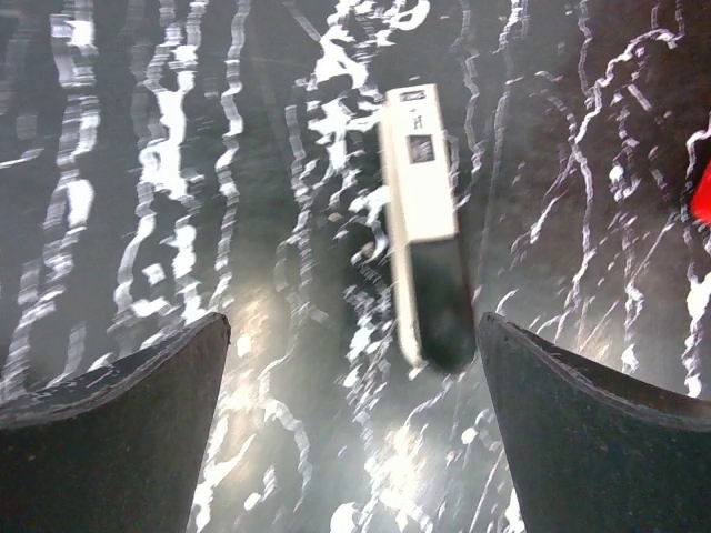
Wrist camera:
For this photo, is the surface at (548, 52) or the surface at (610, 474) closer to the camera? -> Looking at the surface at (548, 52) and the surface at (610, 474), what sits nearer the lens is the surface at (610, 474).
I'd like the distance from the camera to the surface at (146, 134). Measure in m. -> The surface at (146, 134) has a depth from the camera of 0.257 metres.
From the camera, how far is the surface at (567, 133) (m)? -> The range from the camera to the surface at (567, 133) is 0.246 metres.
